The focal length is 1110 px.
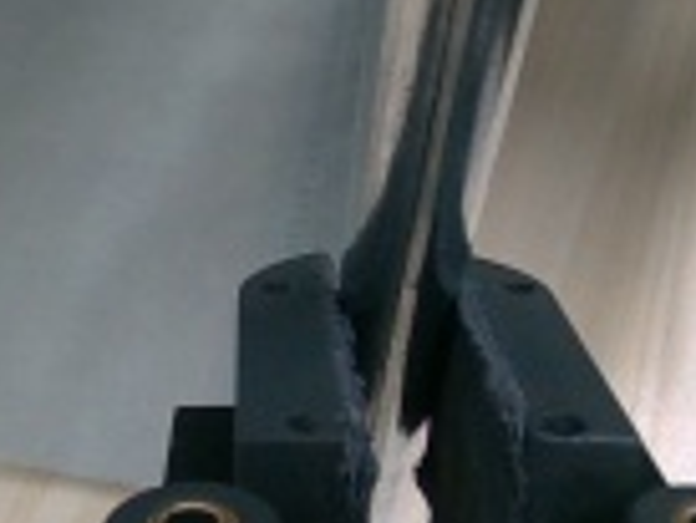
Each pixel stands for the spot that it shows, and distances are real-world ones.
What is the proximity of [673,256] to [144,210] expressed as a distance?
0.121 meters

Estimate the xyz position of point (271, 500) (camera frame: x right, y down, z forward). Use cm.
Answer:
(-0.6, 1.7, 7.8)

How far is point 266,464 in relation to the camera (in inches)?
3.07

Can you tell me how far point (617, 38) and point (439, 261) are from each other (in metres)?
0.219

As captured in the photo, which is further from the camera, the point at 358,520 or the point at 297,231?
the point at 297,231

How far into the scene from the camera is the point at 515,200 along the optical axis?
10.29 inches

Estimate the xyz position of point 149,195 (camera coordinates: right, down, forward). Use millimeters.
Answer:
(-46, -15, 255)

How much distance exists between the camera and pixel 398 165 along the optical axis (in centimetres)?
8.5

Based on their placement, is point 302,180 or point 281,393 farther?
point 302,180

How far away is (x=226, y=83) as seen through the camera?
27.5 centimetres

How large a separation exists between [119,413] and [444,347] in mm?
139

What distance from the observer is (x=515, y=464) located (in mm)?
79

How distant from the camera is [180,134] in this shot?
0.265 m

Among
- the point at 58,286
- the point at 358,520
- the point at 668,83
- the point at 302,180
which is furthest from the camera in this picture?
the point at 668,83

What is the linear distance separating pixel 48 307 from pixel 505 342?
6.50 inches

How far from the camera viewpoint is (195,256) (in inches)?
9.69

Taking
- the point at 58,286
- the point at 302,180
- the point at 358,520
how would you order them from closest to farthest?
the point at 358,520, the point at 58,286, the point at 302,180

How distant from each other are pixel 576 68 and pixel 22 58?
0.141 metres

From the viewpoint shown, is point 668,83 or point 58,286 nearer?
point 58,286

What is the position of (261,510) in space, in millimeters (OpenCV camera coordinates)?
(-6, 17, 74)

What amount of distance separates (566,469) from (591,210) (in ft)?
0.623

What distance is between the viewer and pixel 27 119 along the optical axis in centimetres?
26.5

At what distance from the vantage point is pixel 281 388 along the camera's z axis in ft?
0.277
